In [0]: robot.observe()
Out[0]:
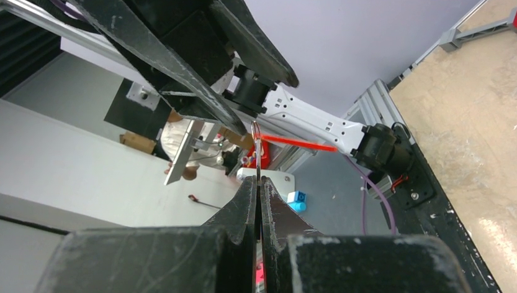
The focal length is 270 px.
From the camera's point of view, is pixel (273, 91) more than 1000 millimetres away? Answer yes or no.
No

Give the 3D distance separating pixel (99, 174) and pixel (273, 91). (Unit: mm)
2523

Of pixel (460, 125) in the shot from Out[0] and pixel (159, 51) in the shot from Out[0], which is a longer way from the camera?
pixel (460, 125) in the shot from Out[0]

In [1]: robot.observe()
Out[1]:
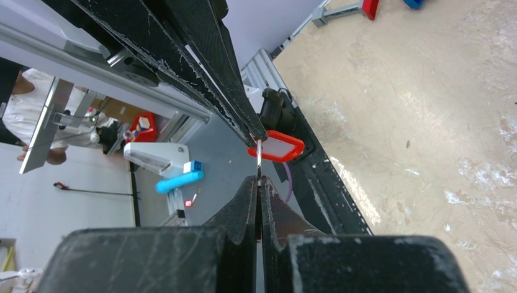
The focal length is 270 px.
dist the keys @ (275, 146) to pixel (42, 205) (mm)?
2710

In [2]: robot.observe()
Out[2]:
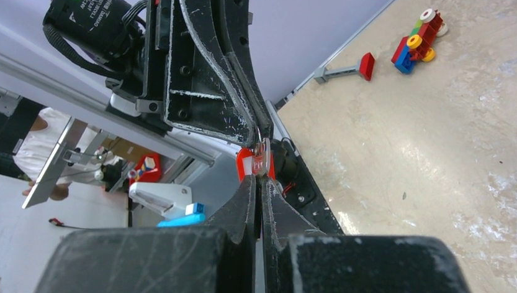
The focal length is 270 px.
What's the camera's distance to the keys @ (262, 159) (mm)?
138

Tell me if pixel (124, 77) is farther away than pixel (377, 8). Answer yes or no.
No

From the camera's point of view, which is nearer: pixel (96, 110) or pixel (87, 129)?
pixel (96, 110)

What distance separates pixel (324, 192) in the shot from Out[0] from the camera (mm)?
790

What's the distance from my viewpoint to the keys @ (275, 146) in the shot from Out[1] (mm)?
161

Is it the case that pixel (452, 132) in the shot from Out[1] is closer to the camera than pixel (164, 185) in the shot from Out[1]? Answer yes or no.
Yes

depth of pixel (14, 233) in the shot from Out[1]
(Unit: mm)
1936

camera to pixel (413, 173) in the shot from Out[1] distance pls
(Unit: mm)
464

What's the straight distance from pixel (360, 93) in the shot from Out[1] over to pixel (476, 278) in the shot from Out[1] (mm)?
372

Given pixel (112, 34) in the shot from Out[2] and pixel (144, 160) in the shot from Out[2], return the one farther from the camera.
pixel (144, 160) in the shot from Out[2]

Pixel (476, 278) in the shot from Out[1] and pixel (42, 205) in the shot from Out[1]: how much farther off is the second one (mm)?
1794

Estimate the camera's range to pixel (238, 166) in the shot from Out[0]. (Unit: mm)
1651

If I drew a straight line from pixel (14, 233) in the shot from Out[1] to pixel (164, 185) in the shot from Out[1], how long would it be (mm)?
1831

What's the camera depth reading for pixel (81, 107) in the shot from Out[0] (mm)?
2885

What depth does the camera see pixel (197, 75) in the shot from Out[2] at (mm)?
173

